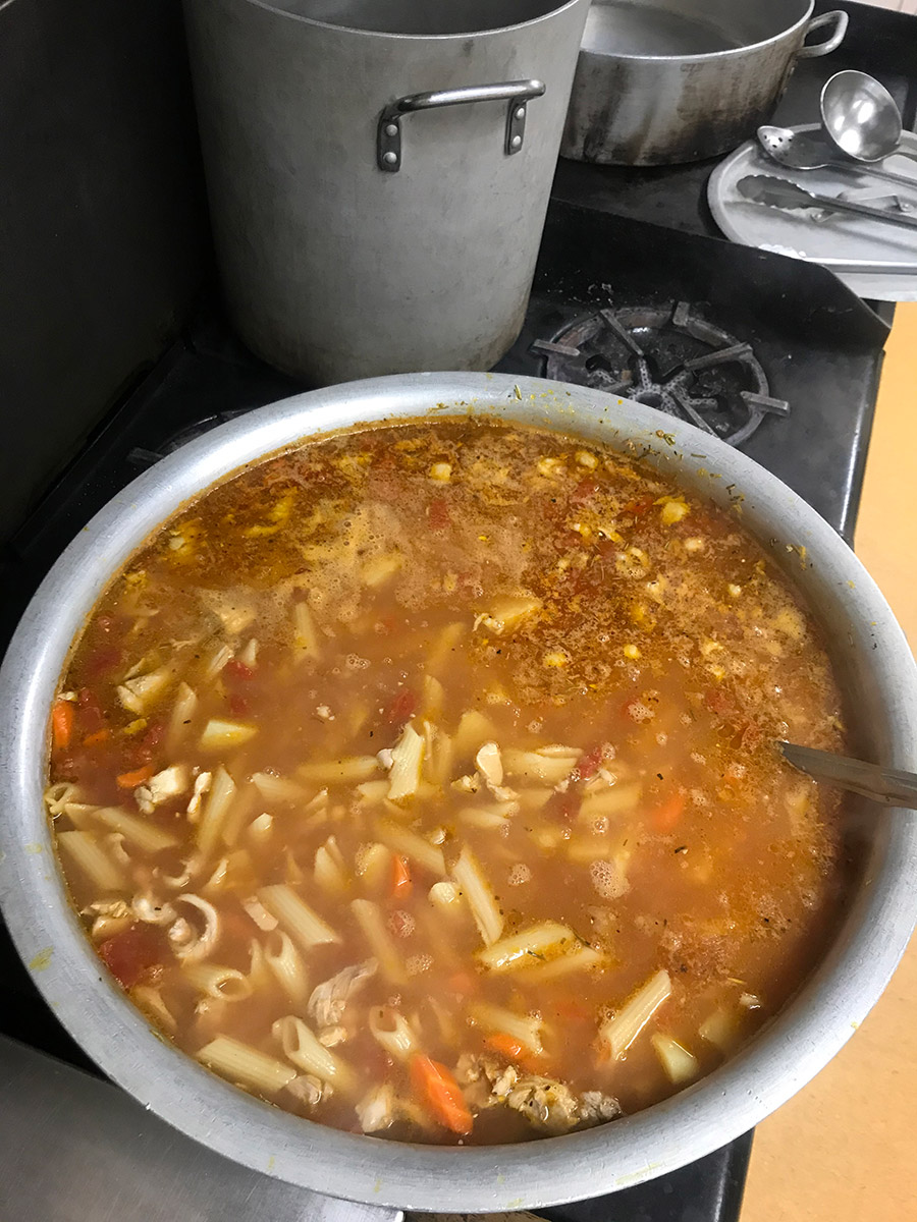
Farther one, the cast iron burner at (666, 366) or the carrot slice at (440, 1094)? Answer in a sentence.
The cast iron burner, it's more distant.
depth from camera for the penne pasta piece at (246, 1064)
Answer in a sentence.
It's roughly 58.7 centimetres from the lens.
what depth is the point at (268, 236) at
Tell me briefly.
Looks like 80.7 centimetres.
